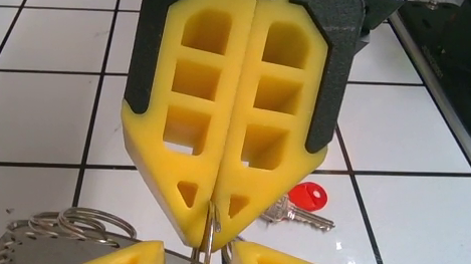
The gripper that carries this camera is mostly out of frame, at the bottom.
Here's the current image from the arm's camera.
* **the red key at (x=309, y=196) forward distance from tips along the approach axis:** 157 mm.
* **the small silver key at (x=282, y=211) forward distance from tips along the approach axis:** 144 mm.
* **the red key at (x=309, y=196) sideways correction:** Right: 80 mm.
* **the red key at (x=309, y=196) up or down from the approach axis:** Down.
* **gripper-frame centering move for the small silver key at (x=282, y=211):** Right: 59 mm and down: 106 mm.
